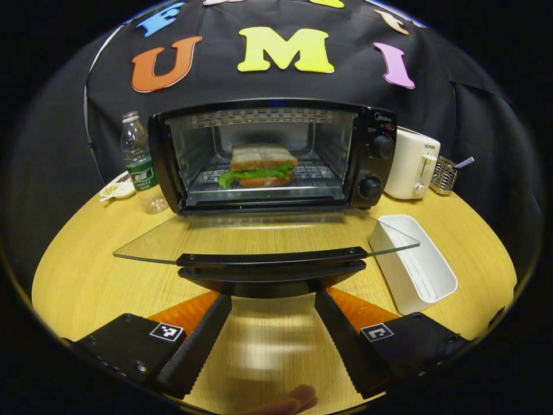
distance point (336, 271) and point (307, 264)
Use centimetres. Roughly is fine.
approximately 2 cm
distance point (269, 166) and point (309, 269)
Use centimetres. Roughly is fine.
approximately 19 cm
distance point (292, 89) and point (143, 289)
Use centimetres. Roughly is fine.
approximately 70 cm
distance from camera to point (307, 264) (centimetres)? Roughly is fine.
approximately 10 cm
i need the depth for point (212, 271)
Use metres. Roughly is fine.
approximately 0.10 m
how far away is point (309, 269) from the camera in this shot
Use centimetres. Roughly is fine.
approximately 10 cm
